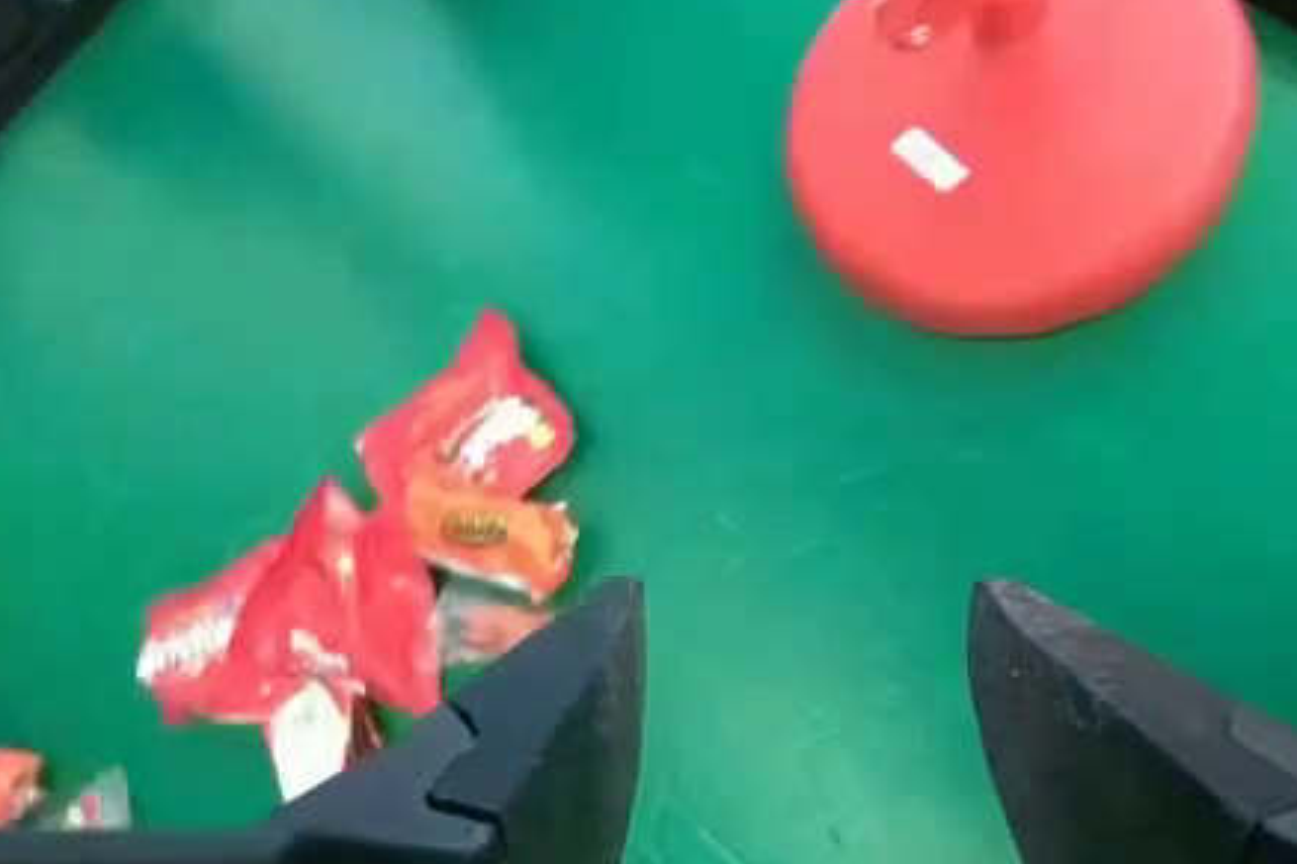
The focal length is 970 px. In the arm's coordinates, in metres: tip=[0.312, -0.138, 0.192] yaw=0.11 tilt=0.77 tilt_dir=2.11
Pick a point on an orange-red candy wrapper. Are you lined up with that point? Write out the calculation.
Orange-red candy wrapper: pixel (479, 434)
Going straight down, the gripper lands at: (1024, 736)
Gap right in the image ≈ -0.183 m
Gap up in the image ≈ 0.110 m
Image right, in the arm's axes = (cos(yaw), sin(yaw)) = (cos(0.11), sin(0.11)) = (0.994, 0.110)
Image up, in the arm's axes = (-sin(yaw), cos(yaw)) = (-0.110, 0.994)
Move = gap right * image right + gap up * image up = -0.183 * (0.994, 0.110) + 0.110 * (-0.110, 0.994) = (-0.194, 0.089) m
New position = tip + move = (0.312, -0.138) + (-0.194, 0.089) = (0.118, -0.049) m
Distance to move = sqrt((-0.194)^2 + 0.089^2) = 0.213 m
Lined up (within 0.02 m)? 0.213 >= 0.02, so no
